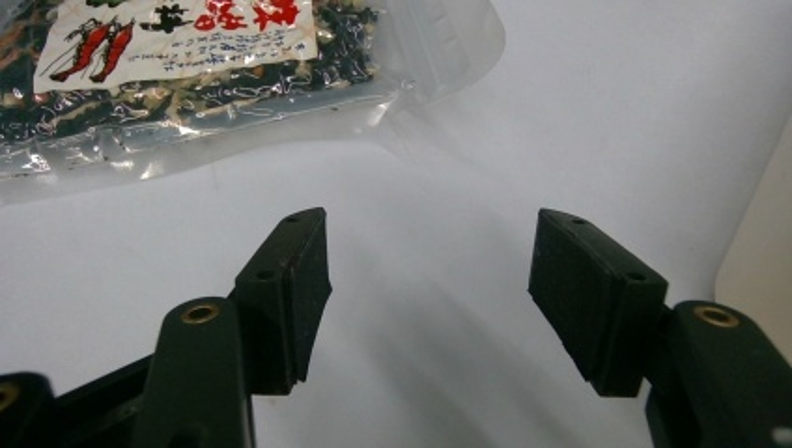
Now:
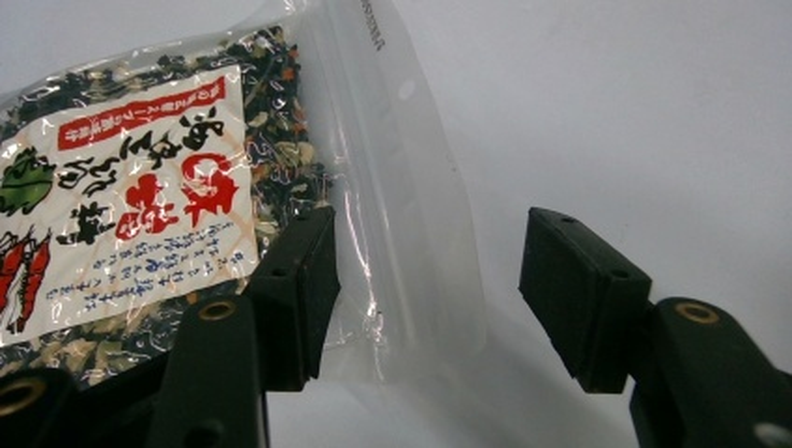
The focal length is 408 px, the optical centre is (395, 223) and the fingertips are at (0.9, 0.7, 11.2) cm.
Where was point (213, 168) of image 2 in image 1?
out of view
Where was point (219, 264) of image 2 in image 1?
[283, 51]
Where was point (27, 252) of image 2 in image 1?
[111, 32]
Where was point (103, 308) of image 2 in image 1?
[179, 71]
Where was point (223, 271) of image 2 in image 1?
[286, 54]
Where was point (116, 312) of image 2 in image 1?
[191, 74]
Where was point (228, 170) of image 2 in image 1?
[292, 1]
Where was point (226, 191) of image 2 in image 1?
[290, 12]
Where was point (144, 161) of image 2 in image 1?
out of view
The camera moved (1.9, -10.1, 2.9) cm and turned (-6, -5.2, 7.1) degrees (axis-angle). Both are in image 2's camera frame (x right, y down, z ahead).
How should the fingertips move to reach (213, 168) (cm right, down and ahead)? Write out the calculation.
Same point in image 1: out of view, so can't triangulate
Depth by eye ≈ 15.7 cm
Right of the camera = (x − centre x) × depth / focal length = (213 − 395) × 15.7 / 408 = -7.0 cm
Down from the camera = (y − centre y) × depth / focal length = (168 − 223) × 15.7 / 408 = -2.1 cm
Offset = (right, down, depth) − fingertips = (-7.0, -2.1, 15.7) − (0.9, 0.7, 11.2) = (-7.9, -2.8, 4.5) cm
Between the fingers? no
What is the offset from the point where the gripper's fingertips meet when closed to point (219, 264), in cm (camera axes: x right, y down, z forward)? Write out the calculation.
Same point in image 1: (283, 51)
Lens distortion: small
Corrected for the turn = (283, 51) rotated by (6, 5.2, -7.1) degrees = (294, 17)
Parallax in y = 17 − 264 = -247 px
Pixels from centre = 17 − 223 = -206 px
Depth = (focal length × move down − pixels from centre × move ahead) / parallax = (408 × (-10.1) − (-206) × 2.9) / (-247) = (-4120.8 − (-597.4)) / (-247) = -3523.4 / (-247) = 14.3 cm
Right of the camera = (x − centre x) × depth / focal length = (219 − 395) × 14.3 / 408 = -6.2 cm
Down from the camera = (y − centre y) × depth / focal length = (264 − 223) × 14.3 / 408 = 1.4 cm
Offset = (right, down, depth) − fingertips = (-6.2, 1.4, 14.3) − (0.9, 0.7, 11.2) = (-7.1, 0.7, 3.1) cm
Between the fingers? no
